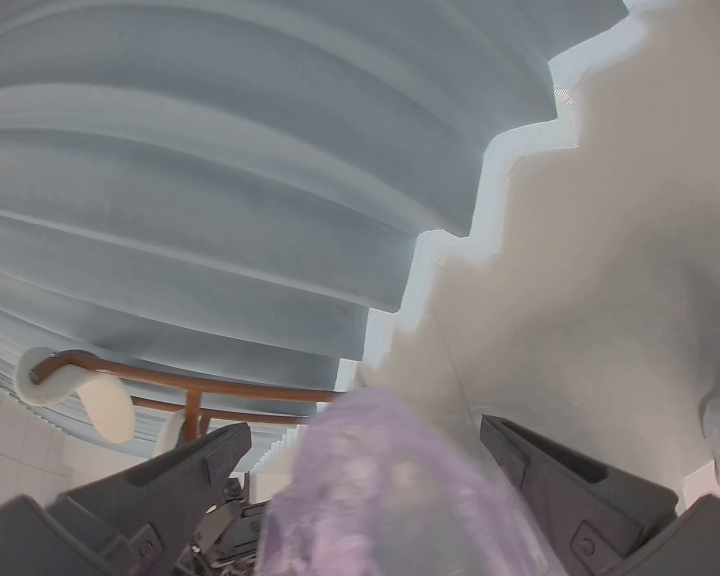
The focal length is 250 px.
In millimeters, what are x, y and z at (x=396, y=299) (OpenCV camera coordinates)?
(68, 21, 461)

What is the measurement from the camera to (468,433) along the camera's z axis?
0.295 m

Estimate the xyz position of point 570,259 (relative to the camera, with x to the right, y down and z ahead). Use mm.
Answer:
(232, -36, 222)

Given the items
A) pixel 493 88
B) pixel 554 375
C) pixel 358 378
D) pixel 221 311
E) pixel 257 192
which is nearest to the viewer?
pixel 554 375

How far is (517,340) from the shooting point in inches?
10.60

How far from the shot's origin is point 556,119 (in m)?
0.251

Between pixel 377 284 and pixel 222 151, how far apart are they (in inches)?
12.87

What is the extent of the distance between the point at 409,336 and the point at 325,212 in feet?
0.909

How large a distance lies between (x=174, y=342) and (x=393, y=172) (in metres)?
0.617

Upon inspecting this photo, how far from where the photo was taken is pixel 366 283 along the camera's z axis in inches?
17.09

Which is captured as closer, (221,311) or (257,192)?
(257,192)

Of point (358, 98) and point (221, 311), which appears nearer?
point (358, 98)

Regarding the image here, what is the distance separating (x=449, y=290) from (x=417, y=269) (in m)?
0.087

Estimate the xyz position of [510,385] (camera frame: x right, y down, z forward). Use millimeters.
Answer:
(185, 118, 262)

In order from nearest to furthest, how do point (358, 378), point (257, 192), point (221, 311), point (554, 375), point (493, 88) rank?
point (554, 375) → point (493, 88) → point (257, 192) → point (221, 311) → point (358, 378)

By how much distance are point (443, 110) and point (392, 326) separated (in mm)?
411

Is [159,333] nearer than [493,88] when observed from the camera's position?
No

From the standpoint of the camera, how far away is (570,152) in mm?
237

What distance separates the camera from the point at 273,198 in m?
0.364

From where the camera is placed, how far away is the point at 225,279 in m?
0.453

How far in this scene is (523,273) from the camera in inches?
10.85

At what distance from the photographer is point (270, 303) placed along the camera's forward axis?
1.609 feet

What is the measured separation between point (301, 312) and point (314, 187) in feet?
0.846
